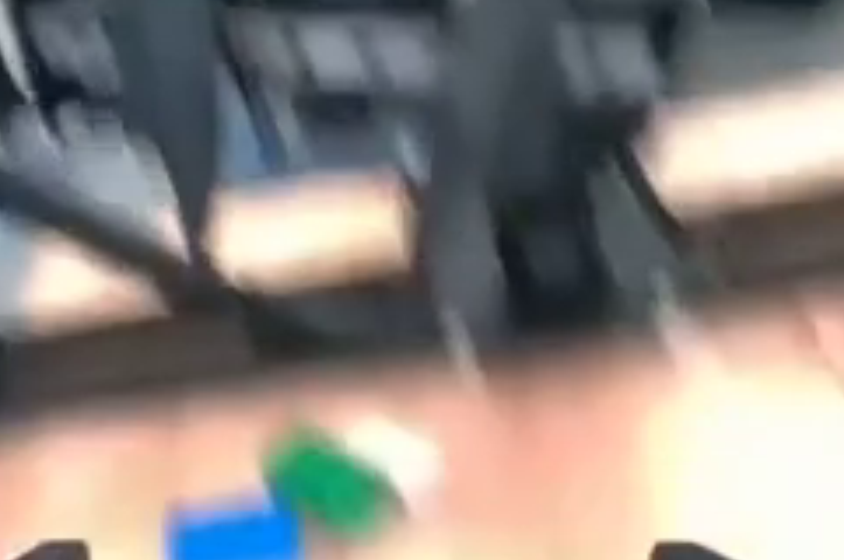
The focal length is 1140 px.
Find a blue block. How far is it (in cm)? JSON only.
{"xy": [232, 540], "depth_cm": 54.4}
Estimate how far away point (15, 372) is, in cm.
68.9
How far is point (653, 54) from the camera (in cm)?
34.2
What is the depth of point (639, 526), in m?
0.502
